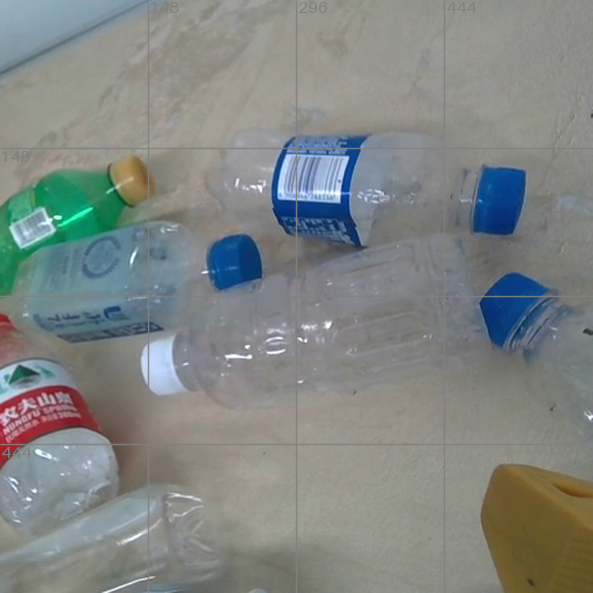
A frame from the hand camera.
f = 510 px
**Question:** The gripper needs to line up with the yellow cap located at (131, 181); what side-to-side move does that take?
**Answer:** left 0.068 meters

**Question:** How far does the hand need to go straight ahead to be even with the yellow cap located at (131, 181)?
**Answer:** roughly 0.266 meters

